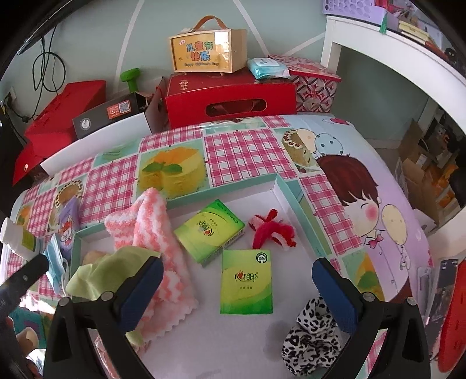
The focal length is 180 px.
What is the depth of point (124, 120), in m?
0.30
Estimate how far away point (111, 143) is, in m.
0.33
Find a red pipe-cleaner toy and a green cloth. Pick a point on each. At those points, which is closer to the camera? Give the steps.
Red pipe-cleaner toy: pixel (266, 228), depth ≈ 17.9 cm
Green cloth: pixel (99, 277), depth ≈ 10.0 cm
Compare the depths: 10.0 < 17.9
Answer: green cloth
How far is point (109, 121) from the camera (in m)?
0.30
